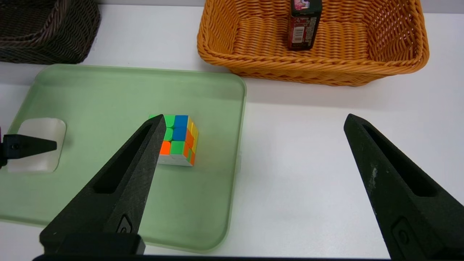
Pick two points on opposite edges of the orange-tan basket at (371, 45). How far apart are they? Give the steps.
True span ≈ 29.6 cm
Edges: (197, 42), (427, 42)
Span in the image = 427 - 197 = 230 px
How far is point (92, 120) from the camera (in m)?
0.391
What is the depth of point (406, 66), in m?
0.284
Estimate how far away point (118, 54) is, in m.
0.446
